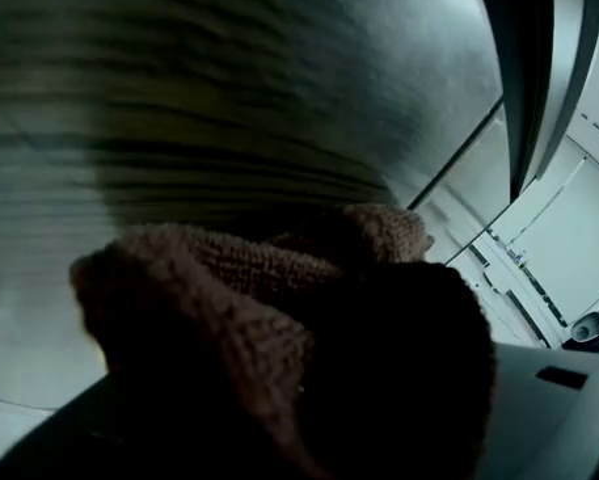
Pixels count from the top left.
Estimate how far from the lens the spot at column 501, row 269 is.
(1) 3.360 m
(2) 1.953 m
(2)
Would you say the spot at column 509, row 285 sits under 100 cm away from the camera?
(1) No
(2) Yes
(1)
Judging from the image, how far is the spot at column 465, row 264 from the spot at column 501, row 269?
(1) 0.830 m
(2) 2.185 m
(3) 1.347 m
(1)
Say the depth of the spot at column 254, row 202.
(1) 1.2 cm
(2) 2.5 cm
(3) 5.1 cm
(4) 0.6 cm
(3)
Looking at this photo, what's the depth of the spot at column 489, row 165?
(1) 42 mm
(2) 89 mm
(2)
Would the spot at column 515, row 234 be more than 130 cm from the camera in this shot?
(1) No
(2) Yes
(2)
